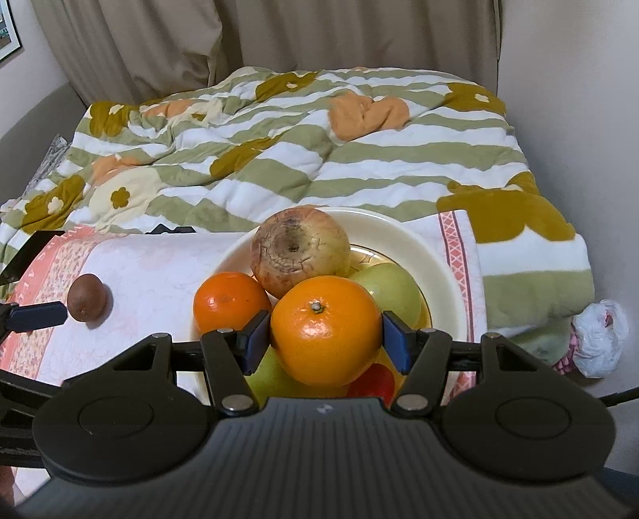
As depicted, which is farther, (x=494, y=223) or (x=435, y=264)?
(x=494, y=223)

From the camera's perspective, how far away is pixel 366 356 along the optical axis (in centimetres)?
11.6

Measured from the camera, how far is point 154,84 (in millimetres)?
1109

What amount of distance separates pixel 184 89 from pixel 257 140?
78.2 centimetres

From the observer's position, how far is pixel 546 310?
1.029 ft

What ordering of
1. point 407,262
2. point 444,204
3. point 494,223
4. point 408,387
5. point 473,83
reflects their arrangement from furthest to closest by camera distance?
1. point 473,83
2. point 444,204
3. point 494,223
4. point 407,262
5. point 408,387

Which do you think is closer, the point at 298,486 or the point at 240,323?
the point at 298,486

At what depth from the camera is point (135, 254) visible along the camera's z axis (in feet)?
1.02

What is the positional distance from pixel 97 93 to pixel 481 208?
1852 millimetres

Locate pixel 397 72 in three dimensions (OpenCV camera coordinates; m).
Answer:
(0.275, -0.649, 0.946)

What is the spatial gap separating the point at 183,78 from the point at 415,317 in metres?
1.43

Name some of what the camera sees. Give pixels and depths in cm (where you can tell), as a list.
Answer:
- cream plate (443, 276): 20.1 cm
- large blotched apple (300, 252): 19.7 cm
- crumpled white bag (599, 337)
- small red fruit (376, 381): 16.4 cm

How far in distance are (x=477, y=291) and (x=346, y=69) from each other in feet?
3.59

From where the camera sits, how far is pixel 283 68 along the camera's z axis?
3.843ft

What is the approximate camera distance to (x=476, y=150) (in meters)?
0.58

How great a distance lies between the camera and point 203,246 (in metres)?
0.31

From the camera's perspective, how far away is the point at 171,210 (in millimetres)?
635

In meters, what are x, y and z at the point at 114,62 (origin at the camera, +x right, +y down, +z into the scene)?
(-1.066, -0.941, 1.007)
